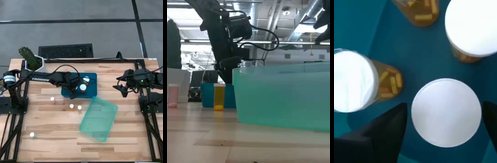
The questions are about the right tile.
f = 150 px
Is the separation between the bottle @ (446, 118) and the tool tip below 4 cm? Write 1 for yes and 0 for no.
Answer: 1
